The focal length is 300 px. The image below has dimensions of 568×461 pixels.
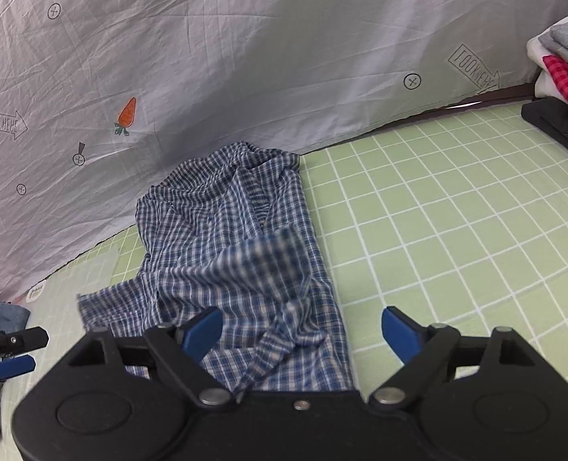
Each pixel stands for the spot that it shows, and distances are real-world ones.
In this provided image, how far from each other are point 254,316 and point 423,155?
1.009ft

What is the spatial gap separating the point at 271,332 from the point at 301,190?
0.194m

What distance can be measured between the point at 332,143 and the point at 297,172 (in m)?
0.082

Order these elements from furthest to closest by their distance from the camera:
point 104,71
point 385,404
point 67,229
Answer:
point 67,229
point 104,71
point 385,404

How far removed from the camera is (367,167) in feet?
1.278

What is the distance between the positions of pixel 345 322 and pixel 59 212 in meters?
0.603

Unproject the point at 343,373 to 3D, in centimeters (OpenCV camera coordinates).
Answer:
(4.3, 10.7, 20.3)

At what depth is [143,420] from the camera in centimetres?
4.5

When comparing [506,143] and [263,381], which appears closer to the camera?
[263,381]

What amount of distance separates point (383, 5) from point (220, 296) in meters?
0.415

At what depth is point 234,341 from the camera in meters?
0.225

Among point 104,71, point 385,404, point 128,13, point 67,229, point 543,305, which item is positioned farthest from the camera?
point 67,229

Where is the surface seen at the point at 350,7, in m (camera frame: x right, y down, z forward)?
(0.082, -0.304, 0.315)

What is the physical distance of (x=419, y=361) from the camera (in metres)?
0.067

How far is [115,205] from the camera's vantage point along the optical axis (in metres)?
0.521

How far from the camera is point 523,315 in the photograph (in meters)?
0.183

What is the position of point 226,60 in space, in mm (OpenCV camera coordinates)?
(-84, -237, 365)

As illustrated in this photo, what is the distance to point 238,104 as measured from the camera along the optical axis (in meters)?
0.422

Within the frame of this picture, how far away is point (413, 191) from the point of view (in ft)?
1.080

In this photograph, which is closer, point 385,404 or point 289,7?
point 385,404

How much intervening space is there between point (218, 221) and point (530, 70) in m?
0.575

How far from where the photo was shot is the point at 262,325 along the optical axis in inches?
9.09

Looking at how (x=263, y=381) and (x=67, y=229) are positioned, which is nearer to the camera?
(x=263, y=381)
